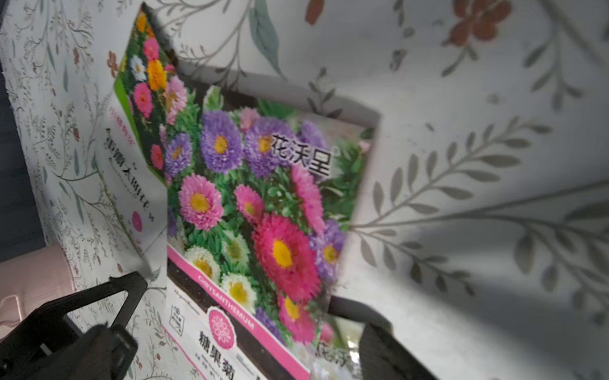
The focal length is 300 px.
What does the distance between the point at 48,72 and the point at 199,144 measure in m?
0.265

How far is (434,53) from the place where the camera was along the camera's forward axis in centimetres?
9.3

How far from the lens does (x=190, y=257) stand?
0.608 feet

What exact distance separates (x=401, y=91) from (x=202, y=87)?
0.297 ft

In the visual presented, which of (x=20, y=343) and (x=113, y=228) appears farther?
(x=113, y=228)

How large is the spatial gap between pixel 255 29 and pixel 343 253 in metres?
0.092

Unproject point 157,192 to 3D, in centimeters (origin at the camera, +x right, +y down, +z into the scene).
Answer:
(-10.3, 0.1, 19.6)

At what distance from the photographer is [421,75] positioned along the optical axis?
0.096 meters

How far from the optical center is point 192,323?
205 mm

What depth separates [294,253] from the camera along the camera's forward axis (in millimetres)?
136

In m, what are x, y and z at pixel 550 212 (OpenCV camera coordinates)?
(0.059, 0.004, 0.090)

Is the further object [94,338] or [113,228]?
[113,228]

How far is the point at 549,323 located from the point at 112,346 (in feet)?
0.385

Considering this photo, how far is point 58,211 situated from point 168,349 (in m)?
0.268

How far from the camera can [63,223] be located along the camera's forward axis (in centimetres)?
35.2

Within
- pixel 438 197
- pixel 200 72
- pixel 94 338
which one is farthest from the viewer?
pixel 200 72

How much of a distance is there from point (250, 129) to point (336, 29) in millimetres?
51

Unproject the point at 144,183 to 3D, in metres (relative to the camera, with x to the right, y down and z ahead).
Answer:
(-0.117, -0.004, 0.203)

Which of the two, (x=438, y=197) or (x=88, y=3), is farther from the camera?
(x=88, y=3)

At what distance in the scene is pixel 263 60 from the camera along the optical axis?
0.123 metres

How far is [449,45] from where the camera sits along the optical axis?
0.299 ft

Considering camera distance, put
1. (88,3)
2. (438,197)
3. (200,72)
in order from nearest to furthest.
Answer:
(438,197) → (200,72) → (88,3)

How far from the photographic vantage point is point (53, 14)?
0.234m
